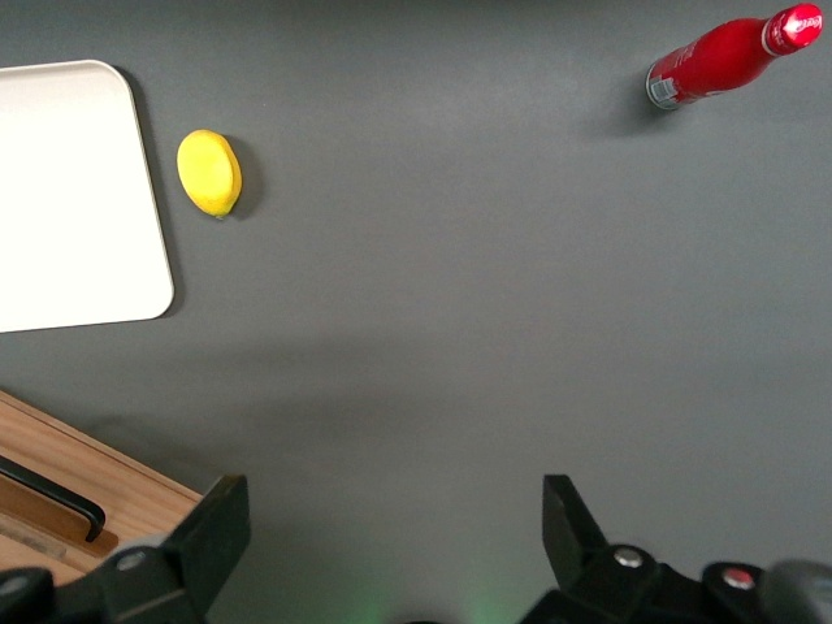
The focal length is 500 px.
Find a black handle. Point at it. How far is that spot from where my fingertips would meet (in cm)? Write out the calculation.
Where the fingertips would meet: pixel (390, 484), depth ≈ 15.5 cm
Black handle: pixel (47, 488), depth ≈ 47.3 cm
Ahead = object depth - fingertip depth = 47.3 - 15.5 = 31.8 cm
Right of the fingertips ≈ -34.8 cm
Down from the fingertips ≈ 11.5 cm
Total distance = sqrt(ahead^2 + right^2 + down^2) = sqrt(31.8^2 + (-34.8)^2 + 11.5^2) = 48.5 cm
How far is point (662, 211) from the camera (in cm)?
54.3
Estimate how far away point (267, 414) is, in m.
0.599
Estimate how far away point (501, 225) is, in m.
0.546
